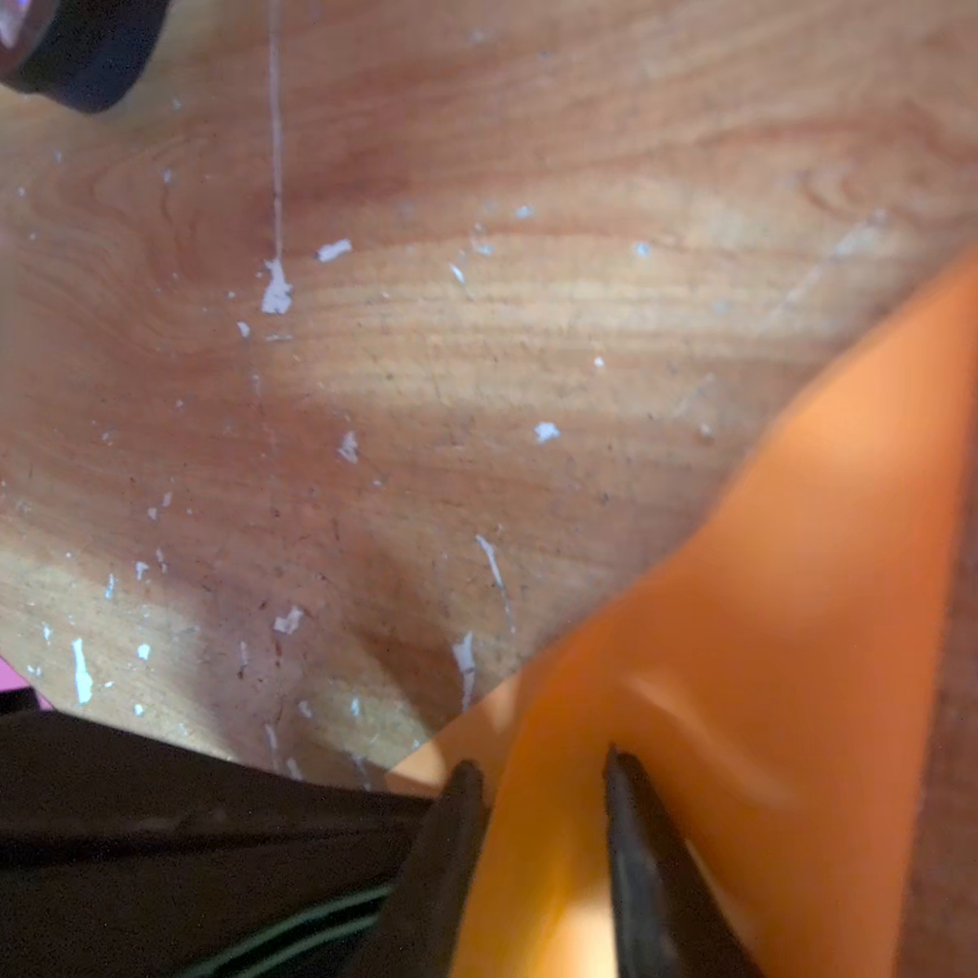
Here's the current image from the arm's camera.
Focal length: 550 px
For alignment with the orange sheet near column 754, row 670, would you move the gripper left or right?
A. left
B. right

B

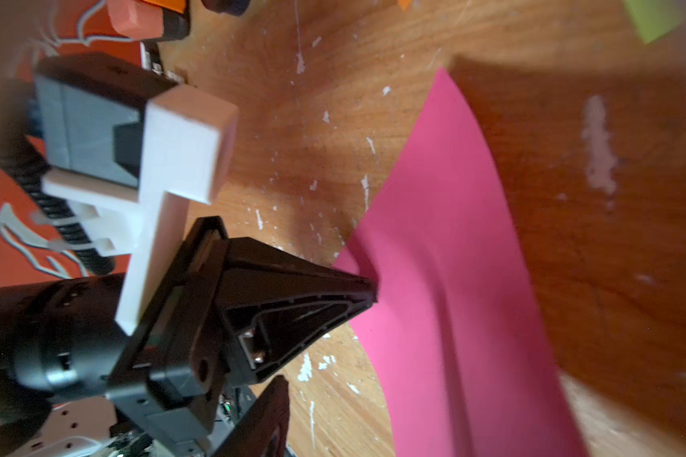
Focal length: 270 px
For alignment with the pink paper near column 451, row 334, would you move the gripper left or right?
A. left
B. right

B

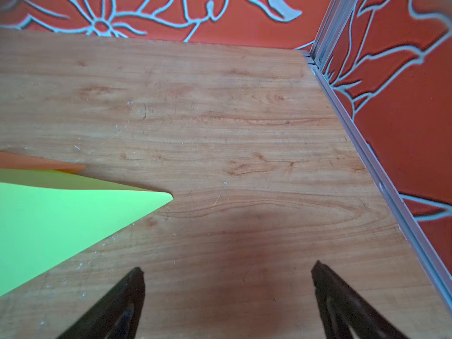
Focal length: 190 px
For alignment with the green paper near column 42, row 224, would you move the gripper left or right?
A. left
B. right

A

